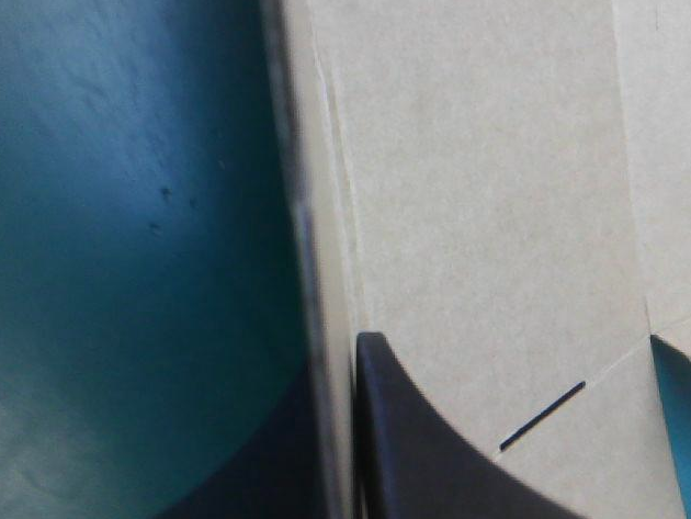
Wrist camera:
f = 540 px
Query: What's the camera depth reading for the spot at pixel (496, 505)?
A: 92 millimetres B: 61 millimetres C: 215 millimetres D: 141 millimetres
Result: B
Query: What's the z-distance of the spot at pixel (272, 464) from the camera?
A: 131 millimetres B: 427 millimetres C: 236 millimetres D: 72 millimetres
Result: D
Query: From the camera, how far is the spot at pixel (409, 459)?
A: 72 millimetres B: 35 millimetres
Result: A
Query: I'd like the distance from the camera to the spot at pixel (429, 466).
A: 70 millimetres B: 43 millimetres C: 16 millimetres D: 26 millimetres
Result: A
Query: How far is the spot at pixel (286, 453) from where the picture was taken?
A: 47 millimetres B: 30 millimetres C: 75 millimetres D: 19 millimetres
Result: C
